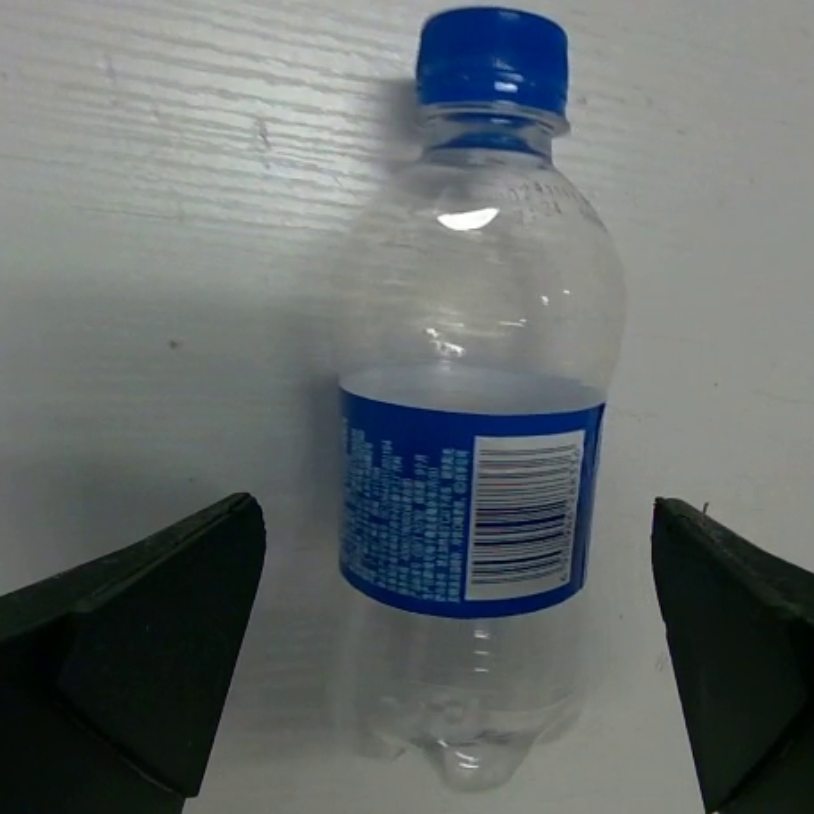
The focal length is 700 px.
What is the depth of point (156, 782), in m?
0.102
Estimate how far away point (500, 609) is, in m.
0.134
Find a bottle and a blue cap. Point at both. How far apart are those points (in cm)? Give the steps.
Bottle: at (482, 277), depth ≈ 16.1 cm
Blue cap: at (482, 52), depth ≈ 12.6 cm
Offset in the image plane ≈ 3.3 cm
Depth offset = 16.1 − 12.6 = 3.5 cm
Total distance = √(offset in the image plane² + depth offset²) = √(3.3² + 3.5²) = 4.8 cm
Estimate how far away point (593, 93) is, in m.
0.177
